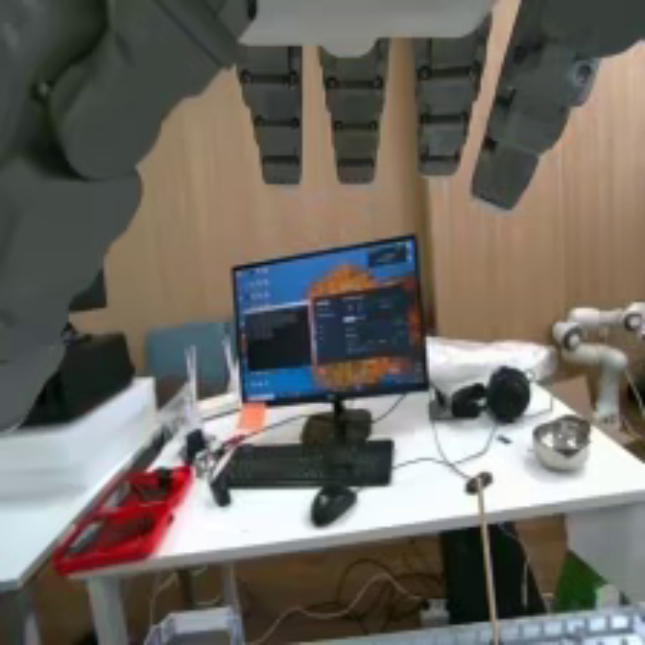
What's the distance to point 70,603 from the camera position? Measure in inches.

About 76.7 in.

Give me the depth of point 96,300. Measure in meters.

About 1.154 m.

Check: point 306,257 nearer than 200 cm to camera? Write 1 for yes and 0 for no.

1

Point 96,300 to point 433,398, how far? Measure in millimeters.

About 1046 mm.

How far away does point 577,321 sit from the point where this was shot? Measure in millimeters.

About 2434 mm.

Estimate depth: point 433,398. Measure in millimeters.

About 1252 mm.

